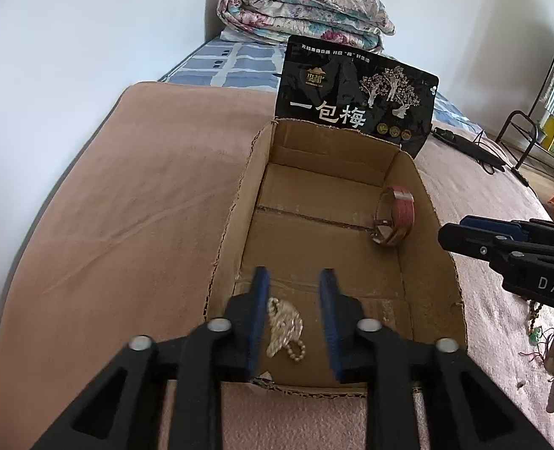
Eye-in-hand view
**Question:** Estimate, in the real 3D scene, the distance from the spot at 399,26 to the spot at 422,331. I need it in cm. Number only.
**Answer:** 170.8

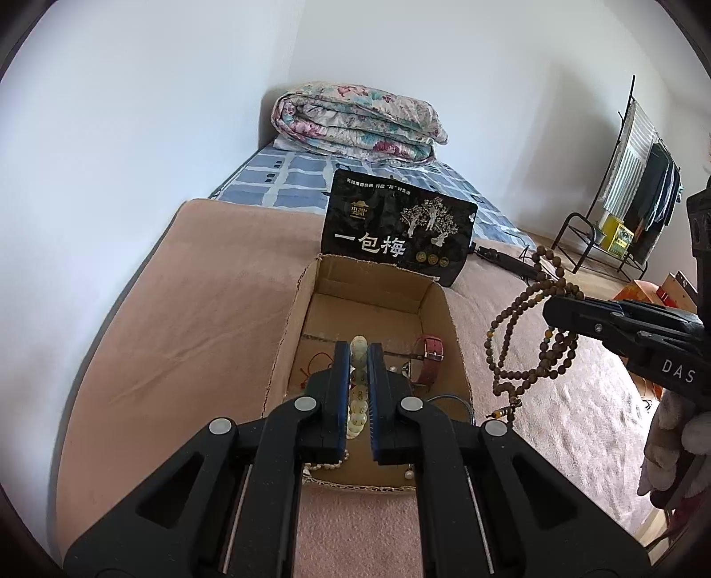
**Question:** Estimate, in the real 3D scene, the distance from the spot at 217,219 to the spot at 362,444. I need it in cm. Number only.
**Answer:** 44.2

